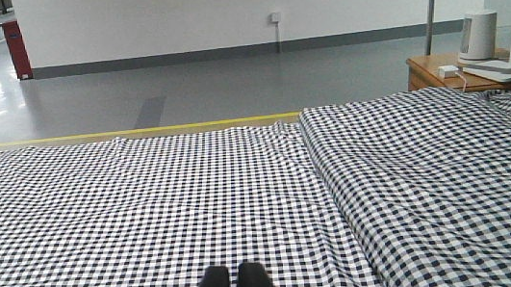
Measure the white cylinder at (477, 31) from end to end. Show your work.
Real size: about 17.3 cm
Edge pixels: (476, 59), (479, 11)
Size in pixels = sqrt((479 - 476)^2 + (59 - 11)^2) = 48 px
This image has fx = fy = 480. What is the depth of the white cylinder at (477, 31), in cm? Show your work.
Distance = focal length * real size / size in pixels = 480 * 17.3 / 48 = 173.0 cm
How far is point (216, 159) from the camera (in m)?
1.300
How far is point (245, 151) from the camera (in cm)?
132.5
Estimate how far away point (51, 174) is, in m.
1.352
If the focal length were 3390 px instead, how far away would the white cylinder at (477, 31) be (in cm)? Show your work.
Distance = focal length * real size / size in pixels = 3390 * 17.3 / 48 = 1221.8 cm
